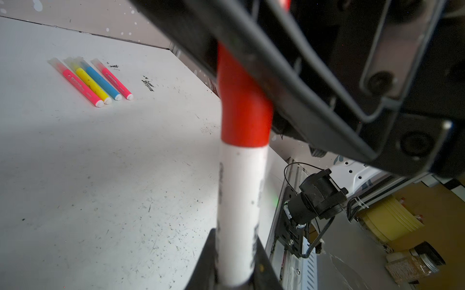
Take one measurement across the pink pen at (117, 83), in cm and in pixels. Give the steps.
Real span ≈ 14.0 cm
Edges: (93, 59), (132, 99)
Apparent span = √((132 − 93)² + (99 − 59)²) = 56 px
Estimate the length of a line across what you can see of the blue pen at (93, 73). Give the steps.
Real span ≈ 13.7 cm
Edges: (76, 57), (120, 99)
Apparent span = √((120 − 76)² + (99 − 57)²) = 61 px
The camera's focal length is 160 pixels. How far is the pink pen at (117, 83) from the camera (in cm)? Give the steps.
Depth = focal length × real span ÷ apparent span = 160 × 14.0 ÷ 56 = 40.0 cm
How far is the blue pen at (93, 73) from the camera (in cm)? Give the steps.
Depth = focal length × real span ÷ apparent span = 160 × 13.7 ÷ 61 = 35.9 cm
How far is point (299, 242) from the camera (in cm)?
38.2
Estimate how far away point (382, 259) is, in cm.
56.6
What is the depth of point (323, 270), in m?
0.381
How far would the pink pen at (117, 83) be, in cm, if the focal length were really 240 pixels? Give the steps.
Depth = focal length × real span ÷ apparent span = 240 × 14.0 ÷ 56 = 60.0 cm
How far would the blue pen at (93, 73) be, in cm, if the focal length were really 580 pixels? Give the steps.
Depth = focal length × real span ÷ apparent span = 580 × 13.7 ÷ 61 = 130.3 cm
